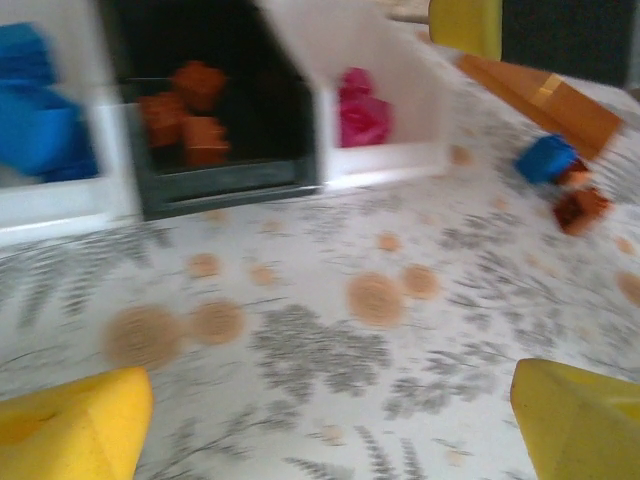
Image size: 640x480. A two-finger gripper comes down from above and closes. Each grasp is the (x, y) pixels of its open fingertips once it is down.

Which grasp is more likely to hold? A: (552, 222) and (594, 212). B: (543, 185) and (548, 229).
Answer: A

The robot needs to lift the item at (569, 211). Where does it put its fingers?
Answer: [[549, 193], [597, 236]]

